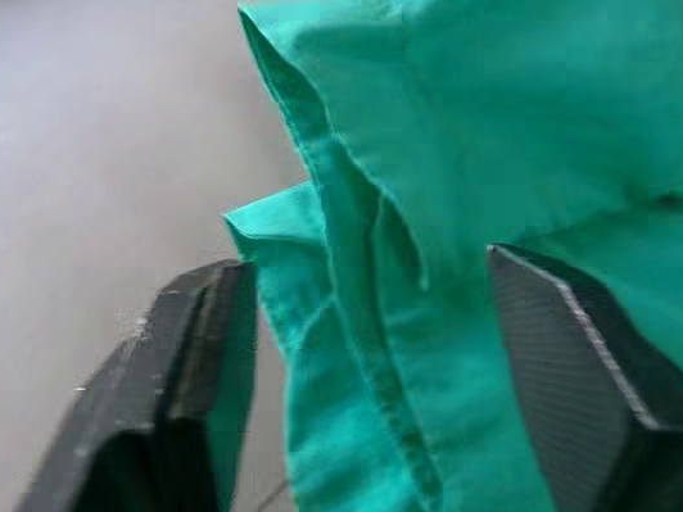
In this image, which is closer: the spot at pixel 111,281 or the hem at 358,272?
The hem at 358,272, by the look of it.
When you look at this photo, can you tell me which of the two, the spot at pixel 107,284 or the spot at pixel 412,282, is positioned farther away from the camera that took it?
The spot at pixel 107,284 is further away.
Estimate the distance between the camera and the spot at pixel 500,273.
Somewhere near 92mm.
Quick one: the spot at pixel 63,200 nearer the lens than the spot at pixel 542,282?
no
